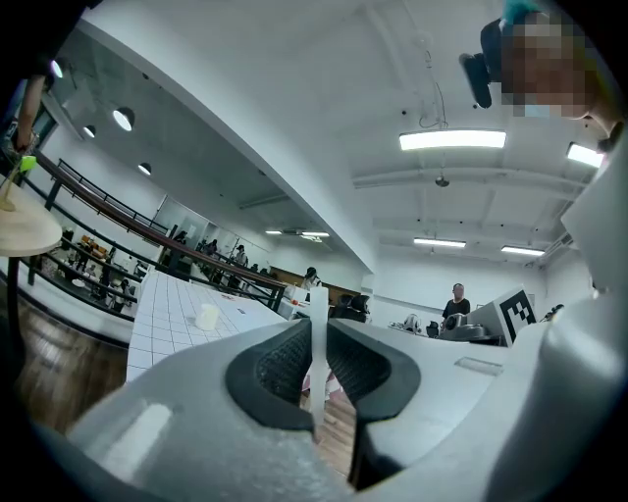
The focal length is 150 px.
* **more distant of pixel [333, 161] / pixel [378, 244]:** Pixel [378, 244].
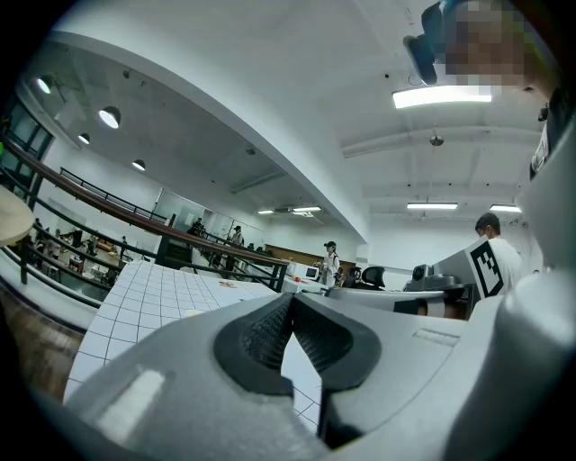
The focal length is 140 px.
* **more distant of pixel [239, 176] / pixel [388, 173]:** Pixel [239, 176].
